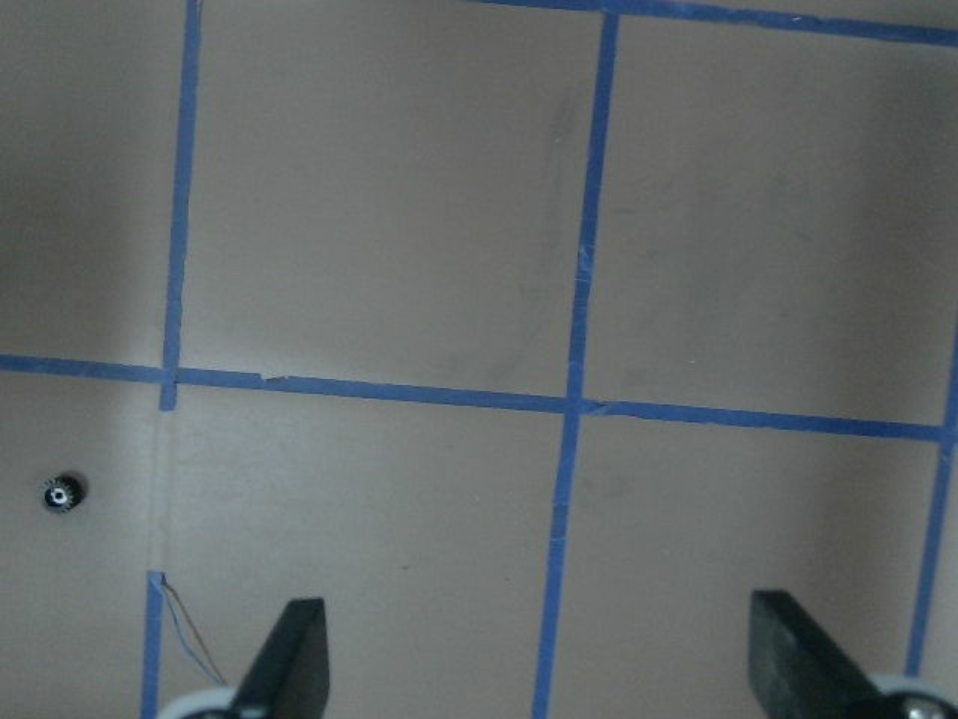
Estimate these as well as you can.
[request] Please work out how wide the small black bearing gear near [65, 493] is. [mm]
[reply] ~23 millimetres
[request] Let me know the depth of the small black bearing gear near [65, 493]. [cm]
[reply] ~42.4 centimetres
